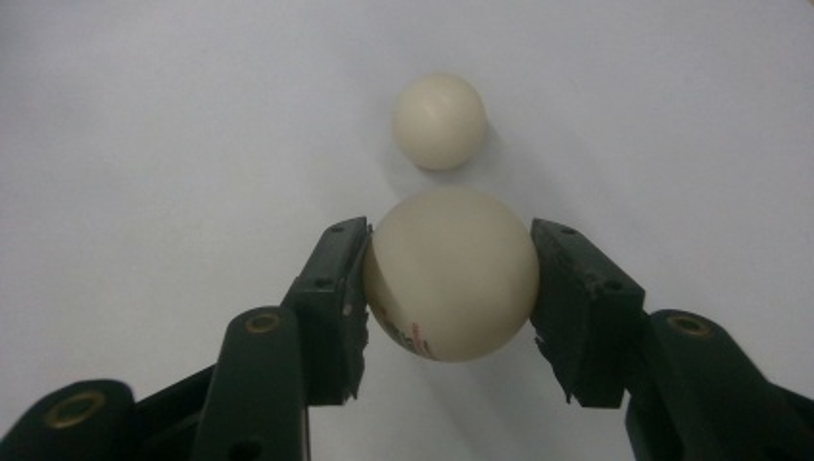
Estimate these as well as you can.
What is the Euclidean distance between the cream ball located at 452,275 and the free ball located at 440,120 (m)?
~0.104 meters
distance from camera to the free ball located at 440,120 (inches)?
~6.3 inches
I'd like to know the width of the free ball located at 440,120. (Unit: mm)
~38 millimeters
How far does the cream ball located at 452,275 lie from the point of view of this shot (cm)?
~6.9 centimeters
